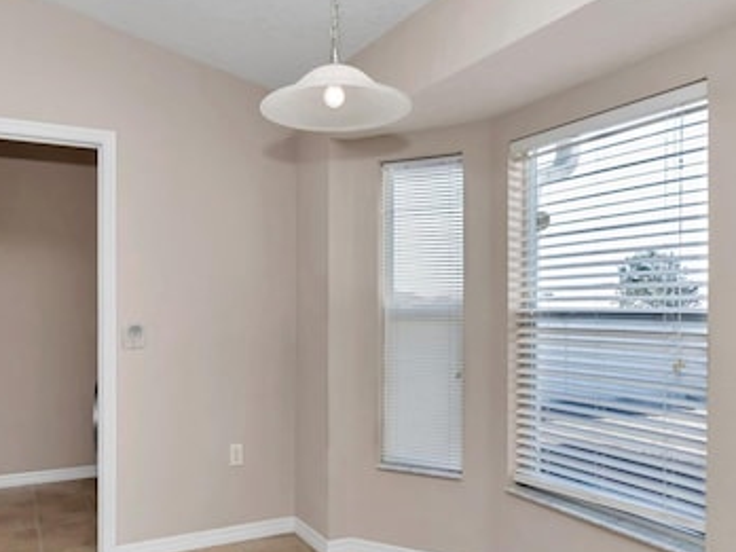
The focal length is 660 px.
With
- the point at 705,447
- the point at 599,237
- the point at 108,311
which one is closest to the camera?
the point at 705,447

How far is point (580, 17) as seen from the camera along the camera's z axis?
2042mm

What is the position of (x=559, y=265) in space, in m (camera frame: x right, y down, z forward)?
(0.78, -0.04, 2.72)

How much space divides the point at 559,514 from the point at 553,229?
1.16 meters

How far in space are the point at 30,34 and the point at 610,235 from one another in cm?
272

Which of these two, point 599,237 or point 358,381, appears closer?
point 599,237

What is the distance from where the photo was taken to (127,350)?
10.5ft

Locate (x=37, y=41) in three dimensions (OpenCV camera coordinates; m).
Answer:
(-1.54, -1.09, 3.09)

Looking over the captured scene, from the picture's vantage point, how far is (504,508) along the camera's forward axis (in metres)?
2.90

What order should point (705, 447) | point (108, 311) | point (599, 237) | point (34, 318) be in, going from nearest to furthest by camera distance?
1. point (705, 447)
2. point (599, 237)
3. point (108, 311)
4. point (34, 318)

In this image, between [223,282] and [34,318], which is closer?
[223,282]

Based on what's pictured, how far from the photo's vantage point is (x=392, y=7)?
278 cm

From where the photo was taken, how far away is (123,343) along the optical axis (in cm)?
320

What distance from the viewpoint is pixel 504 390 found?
2919mm

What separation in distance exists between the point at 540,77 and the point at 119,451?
2.55m

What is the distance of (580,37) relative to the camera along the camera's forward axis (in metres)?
2.17

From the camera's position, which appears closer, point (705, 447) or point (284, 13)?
point (705, 447)

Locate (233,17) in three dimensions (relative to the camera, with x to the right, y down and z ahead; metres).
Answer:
(-0.60, -1.14, 2.99)

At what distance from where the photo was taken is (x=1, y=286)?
15.0 ft

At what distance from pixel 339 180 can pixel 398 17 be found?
0.82m

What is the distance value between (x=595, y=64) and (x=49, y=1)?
2454mm

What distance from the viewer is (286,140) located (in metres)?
3.70

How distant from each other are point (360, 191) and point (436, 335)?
0.82 metres
